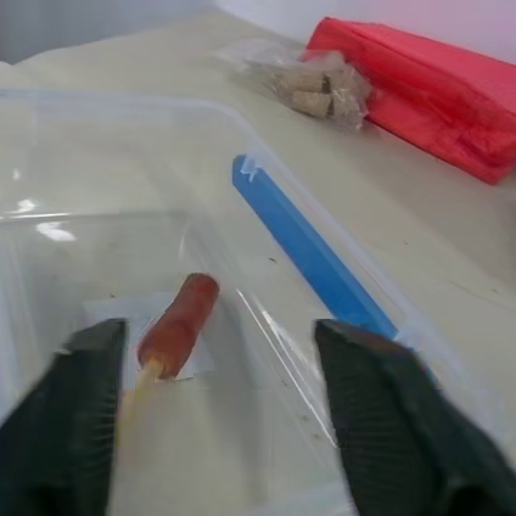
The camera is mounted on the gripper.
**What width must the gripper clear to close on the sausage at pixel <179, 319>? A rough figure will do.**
0.02 metres.

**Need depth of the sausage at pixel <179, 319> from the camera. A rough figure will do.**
0.21 metres.

